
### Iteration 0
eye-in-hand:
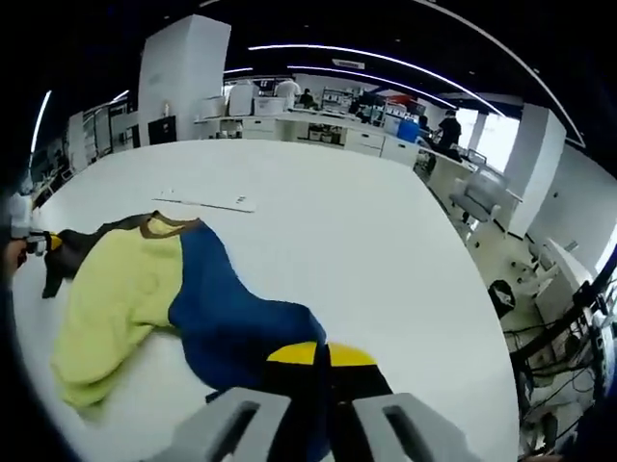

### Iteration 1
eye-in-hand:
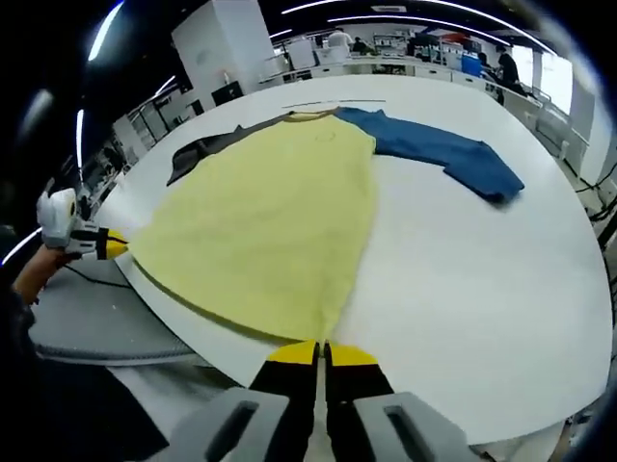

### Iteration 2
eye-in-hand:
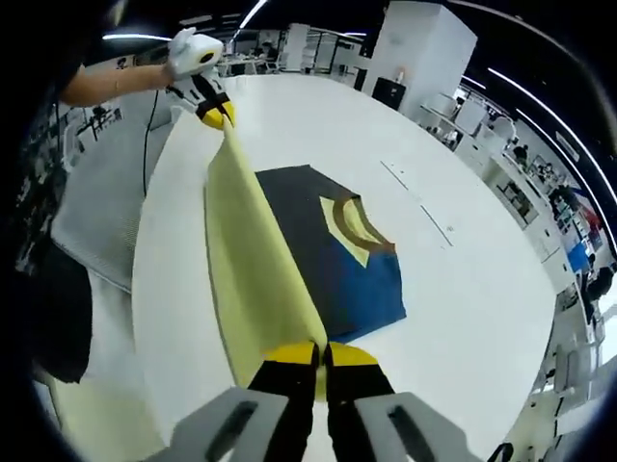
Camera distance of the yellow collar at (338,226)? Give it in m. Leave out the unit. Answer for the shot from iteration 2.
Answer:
0.315
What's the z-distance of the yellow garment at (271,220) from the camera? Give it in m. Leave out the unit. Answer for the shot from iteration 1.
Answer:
0.197
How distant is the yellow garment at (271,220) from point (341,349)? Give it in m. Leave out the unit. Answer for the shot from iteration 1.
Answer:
0.142
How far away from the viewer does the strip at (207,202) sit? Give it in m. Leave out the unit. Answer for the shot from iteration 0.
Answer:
0.357
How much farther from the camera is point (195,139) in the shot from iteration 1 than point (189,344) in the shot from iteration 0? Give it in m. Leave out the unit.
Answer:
0.427
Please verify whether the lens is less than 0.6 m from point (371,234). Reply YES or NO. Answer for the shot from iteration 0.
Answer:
YES.
